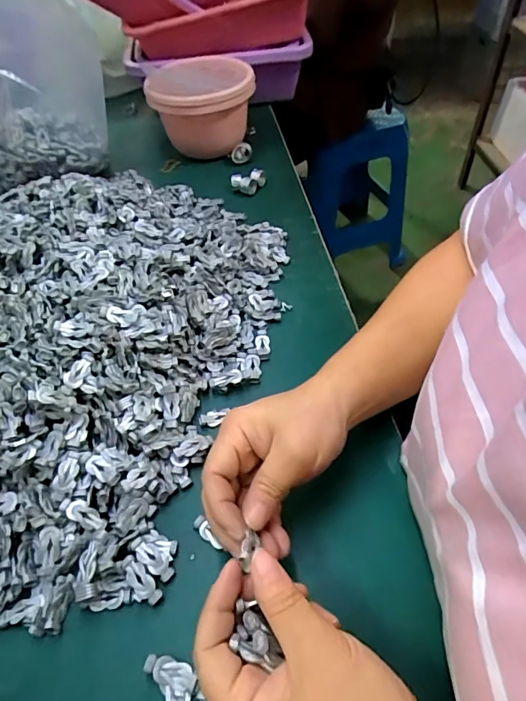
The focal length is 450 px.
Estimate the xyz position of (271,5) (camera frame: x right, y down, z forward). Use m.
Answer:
(0.012, -0.458, 0.596)

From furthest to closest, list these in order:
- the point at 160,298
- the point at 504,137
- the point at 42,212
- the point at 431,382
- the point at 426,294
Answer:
the point at 504,137 > the point at 42,212 > the point at 160,298 > the point at 426,294 > the point at 431,382

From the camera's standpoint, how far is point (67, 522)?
0.32m

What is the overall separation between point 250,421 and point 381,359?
0.11m

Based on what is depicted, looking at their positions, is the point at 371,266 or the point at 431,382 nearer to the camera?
the point at 431,382

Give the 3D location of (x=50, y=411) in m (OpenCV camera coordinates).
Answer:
(-0.161, 0.046, 0.340)

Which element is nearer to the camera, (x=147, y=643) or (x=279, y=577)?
(x=279, y=577)

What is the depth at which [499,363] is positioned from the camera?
0.719 ft

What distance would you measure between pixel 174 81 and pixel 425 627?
61.1 centimetres

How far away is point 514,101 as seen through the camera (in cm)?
138.4

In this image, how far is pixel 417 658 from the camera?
260 millimetres

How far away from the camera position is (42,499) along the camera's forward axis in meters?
0.32

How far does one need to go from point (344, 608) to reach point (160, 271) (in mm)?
314

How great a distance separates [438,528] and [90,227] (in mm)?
391

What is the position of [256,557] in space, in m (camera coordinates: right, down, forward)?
(-0.003, 0.107, 0.231)

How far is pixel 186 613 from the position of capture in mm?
288

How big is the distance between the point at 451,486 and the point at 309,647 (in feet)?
0.34

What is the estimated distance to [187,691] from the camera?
26.0cm

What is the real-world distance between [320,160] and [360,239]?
0.981ft

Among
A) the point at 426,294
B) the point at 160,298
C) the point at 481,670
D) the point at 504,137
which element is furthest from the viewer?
the point at 504,137

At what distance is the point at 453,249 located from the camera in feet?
1.15

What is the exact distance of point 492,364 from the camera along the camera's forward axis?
0.732ft
